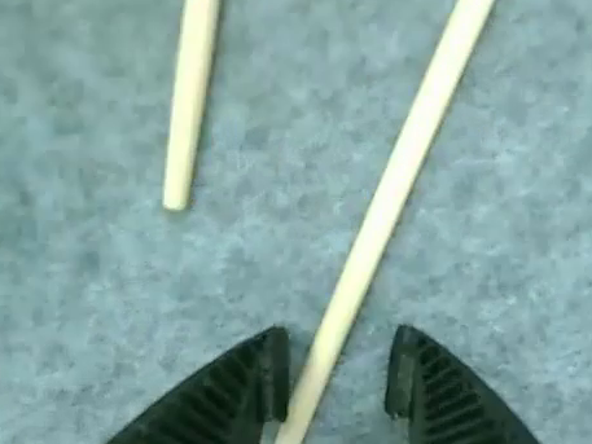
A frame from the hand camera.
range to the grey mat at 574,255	111mm
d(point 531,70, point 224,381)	78mm
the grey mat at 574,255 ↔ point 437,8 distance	53mm
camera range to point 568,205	109mm
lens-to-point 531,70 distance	104mm
